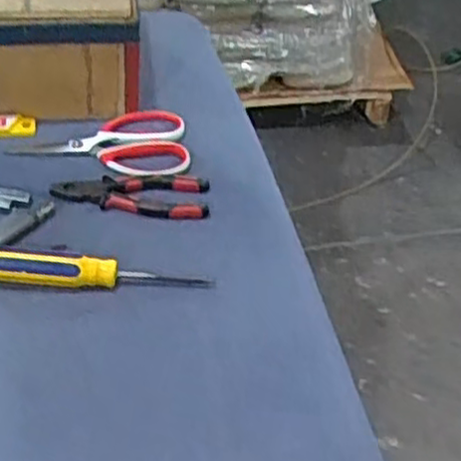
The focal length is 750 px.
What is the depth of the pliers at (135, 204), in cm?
74.0
